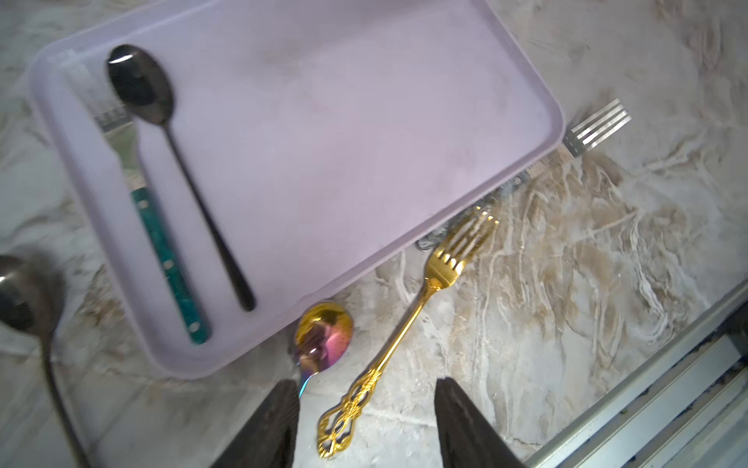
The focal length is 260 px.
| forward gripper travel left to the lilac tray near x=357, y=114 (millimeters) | 185 |
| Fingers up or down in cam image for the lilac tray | up |
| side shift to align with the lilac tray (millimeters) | left by 11 |
